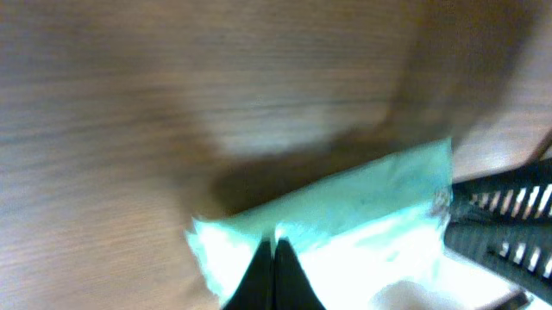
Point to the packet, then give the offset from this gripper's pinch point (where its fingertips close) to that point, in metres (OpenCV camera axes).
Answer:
(345,207), offset (0.032, -0.010, 0.032)

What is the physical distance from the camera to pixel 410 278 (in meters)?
0.222

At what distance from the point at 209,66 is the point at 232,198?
51mm

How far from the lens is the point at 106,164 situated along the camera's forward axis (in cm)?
8.4

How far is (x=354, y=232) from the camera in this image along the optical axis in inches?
5.02

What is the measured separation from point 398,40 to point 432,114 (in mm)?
49

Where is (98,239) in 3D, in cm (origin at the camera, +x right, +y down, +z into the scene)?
(-6.1, 2.9, 9.4)

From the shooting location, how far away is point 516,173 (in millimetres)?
135

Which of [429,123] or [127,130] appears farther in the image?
[429,123]

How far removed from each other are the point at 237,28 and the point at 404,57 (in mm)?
72

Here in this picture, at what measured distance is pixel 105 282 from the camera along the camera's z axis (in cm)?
10.3

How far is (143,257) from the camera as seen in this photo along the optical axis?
10.5 centimetres

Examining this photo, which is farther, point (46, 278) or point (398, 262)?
point (398, 262)

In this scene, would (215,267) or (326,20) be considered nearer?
(326,20)

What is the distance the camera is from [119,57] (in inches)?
2.89

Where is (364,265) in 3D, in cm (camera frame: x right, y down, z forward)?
(4.8, 6.0, 15.2)

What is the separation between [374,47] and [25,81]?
0.357 ft

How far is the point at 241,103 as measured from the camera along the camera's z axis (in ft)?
0.309
